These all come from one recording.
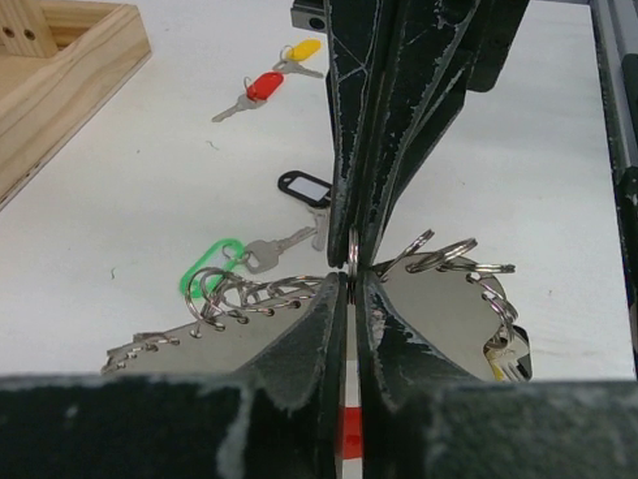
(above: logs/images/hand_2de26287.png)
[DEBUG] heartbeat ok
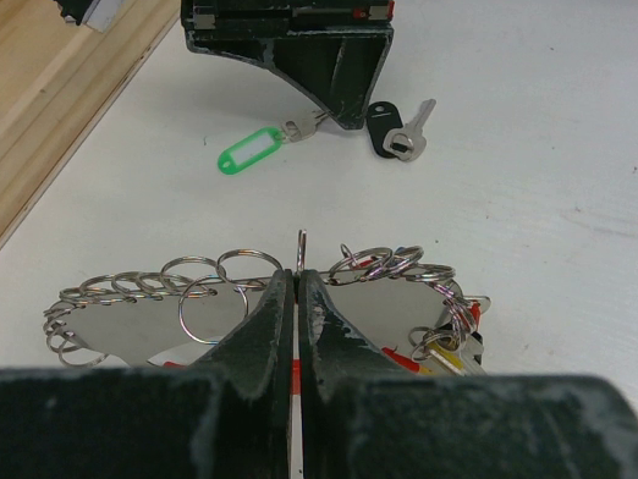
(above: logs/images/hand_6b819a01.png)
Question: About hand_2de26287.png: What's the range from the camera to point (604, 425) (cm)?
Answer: 3.1 centimeters.

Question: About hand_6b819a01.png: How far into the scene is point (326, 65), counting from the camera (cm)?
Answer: 24.9 centimeters.

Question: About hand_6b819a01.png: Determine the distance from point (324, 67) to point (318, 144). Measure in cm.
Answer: 6.8 centimeters.

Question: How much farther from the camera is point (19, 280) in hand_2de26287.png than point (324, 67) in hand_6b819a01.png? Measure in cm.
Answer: 7.7 centimeters.

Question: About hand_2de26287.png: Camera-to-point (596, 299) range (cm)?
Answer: 28.6 centimeters.

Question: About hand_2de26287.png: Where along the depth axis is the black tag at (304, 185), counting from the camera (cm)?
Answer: 36.6 centimeters.

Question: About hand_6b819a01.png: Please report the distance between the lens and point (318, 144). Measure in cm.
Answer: 31.2 centimeters.

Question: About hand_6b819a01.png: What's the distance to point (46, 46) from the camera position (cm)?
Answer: 44.9 centimeters.

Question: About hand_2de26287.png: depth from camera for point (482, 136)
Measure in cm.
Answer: 39.9 centimeters.

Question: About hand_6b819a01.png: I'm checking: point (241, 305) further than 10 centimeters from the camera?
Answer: Yes.

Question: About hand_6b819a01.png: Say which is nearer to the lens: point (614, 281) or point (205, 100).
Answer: Point (614, 281).

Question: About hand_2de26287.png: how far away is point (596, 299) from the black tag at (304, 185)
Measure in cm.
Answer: 20.4 centimeters.

